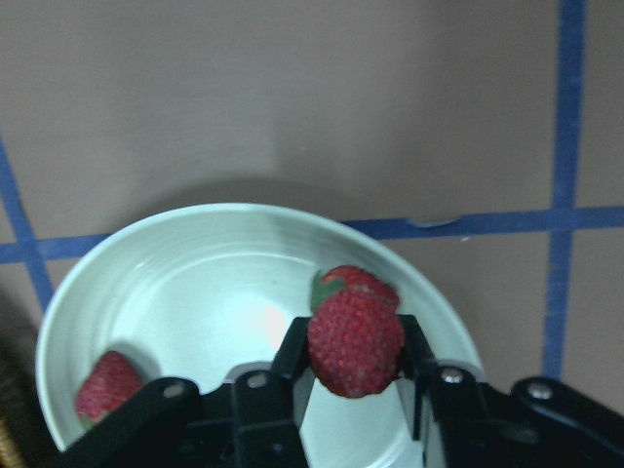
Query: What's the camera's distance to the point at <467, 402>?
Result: 4.0 inches
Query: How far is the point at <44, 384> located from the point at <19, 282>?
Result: 2.0 inches
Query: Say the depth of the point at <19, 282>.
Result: 8.5 inches
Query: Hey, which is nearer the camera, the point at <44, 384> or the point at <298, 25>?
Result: the point at <298, 25>
